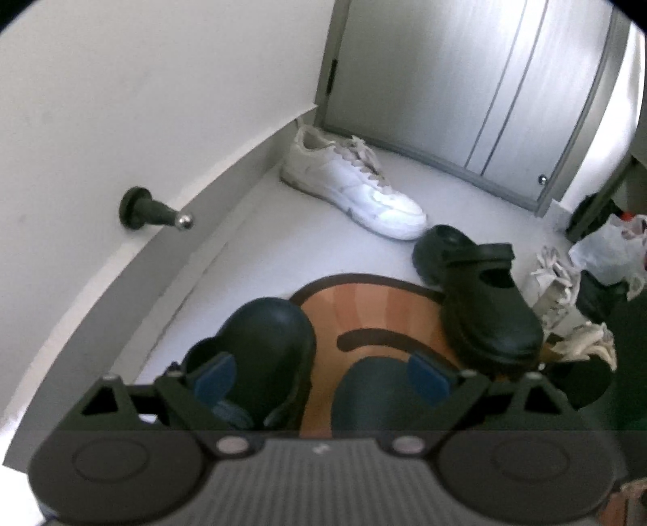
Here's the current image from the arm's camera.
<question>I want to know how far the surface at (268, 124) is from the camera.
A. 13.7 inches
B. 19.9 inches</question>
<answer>B</answer>
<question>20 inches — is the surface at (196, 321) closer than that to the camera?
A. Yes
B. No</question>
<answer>A</answer>
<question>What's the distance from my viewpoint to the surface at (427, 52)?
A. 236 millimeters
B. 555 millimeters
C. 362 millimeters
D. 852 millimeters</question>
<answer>B</answer>
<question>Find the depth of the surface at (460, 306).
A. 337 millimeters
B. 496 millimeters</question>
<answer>A</answer>
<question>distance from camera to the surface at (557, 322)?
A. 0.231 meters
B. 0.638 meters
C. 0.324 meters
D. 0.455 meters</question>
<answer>C</answer>
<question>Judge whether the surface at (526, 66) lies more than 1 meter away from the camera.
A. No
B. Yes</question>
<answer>A</answer>
